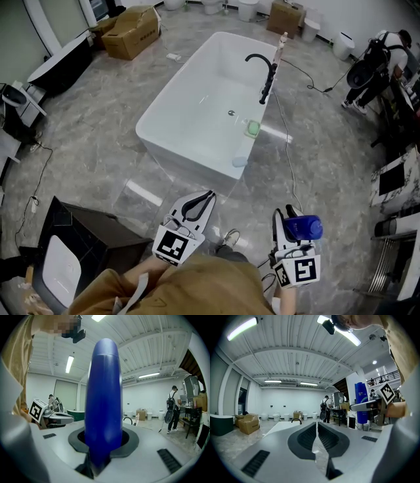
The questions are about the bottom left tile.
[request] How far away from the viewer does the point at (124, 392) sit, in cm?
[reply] About 421.2 cm.
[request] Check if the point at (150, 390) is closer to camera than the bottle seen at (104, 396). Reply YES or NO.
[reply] NO.
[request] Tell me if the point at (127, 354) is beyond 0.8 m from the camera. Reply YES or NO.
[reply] YES.
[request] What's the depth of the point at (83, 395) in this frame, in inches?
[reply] About 148.5 in.
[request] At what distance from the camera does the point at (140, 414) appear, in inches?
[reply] About 101.2 in.
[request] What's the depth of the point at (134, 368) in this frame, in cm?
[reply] About 217.5 cm.
